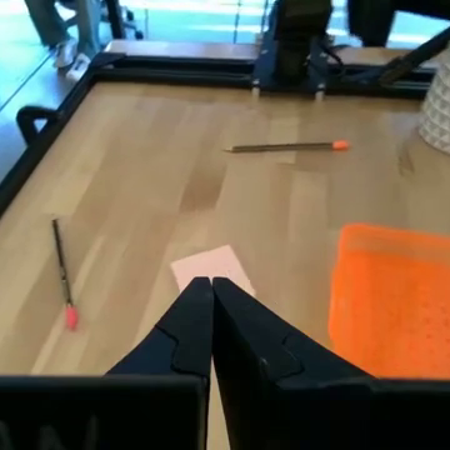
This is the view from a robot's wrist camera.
[INFO] gripper tip distance to the pencil at column 71, row 314: 0.37 metres
